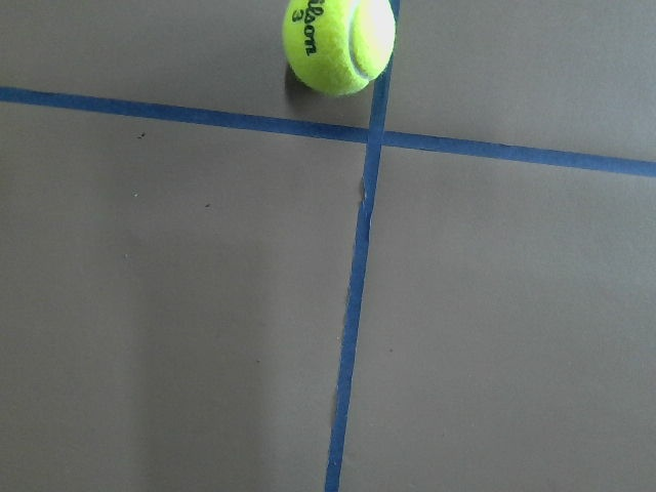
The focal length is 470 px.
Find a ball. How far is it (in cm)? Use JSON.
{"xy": [337, 42], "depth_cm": 25.6}
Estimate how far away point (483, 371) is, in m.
0.336
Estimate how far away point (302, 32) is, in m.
0.261
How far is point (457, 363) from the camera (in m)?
0.335
